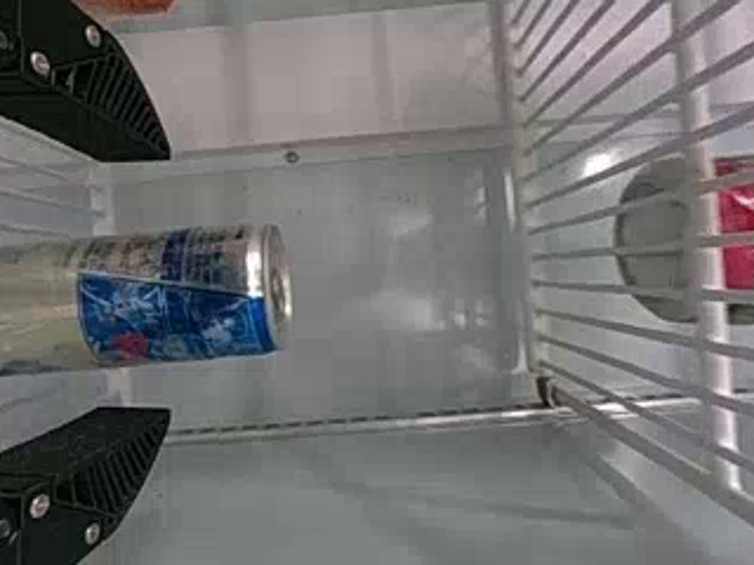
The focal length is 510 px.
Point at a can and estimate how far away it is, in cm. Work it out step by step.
Pixel: (173, 297)
Opposite edges: (100, 239), (112, 366)
Size in the image = sqrt((112 - 100)**2 + (366 - 239)**2) = 128 px
Real size ~ 4.8 cm
Depth = focal length * real size / size in the image = 510 * 4.8 / 128 = 19.1 cm
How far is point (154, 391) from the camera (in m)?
0.349
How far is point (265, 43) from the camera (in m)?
0.345
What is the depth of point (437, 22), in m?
0.340
